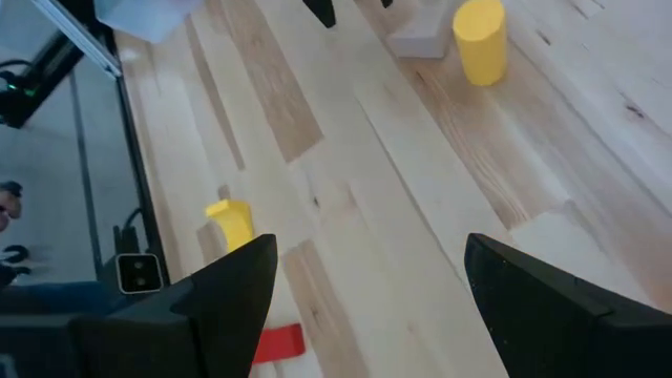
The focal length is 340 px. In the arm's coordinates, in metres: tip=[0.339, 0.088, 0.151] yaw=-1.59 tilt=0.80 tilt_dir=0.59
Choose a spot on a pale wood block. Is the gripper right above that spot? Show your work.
Pale wood block: pixel (419, 41)
Where the gripper would land: (467, 268)
Error right in the image ≈ -0.012 m
Error up in the image ≈ 0.169 m
Image right, in the arm's axes = (cos(yaw), sin(yaw)) = (cos(-1.59), sin(-1.59)) = (-0.019, -1.000)
Image up, in the arm's axes = (-sin(yaw), cos(yaw)) = (1.000, -0.019)
Move = error right × image right + error up × image up = -0.012 × (-0.019, -1.000) + 0.169 × (1.000, -0.019) = (0.169, 0.009) m
Goal = tip + move = (0.339, 0.088) + (0.169, 0.009) = (0.508, 0.097) m
Distance to move = √(0.169² + 0.009²) = 0.169 m
Lined up (within 0.02 m)? 0.169 ≥ 0.02, so no
